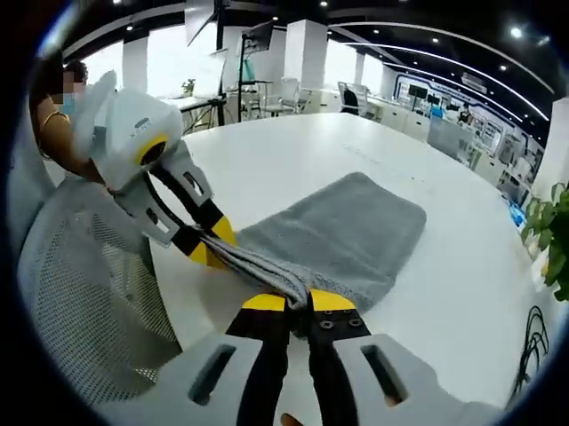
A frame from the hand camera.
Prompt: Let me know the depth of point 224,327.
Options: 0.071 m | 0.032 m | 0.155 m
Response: 0.155 m

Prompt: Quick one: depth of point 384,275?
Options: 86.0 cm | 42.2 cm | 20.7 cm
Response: 20.7 cm

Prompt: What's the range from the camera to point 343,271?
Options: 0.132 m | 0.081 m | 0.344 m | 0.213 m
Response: 0.213 m

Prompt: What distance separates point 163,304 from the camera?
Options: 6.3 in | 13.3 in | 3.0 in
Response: 6.3 in

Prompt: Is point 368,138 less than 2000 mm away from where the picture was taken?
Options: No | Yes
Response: Yes

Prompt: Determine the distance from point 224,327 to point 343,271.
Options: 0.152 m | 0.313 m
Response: 0.152 m

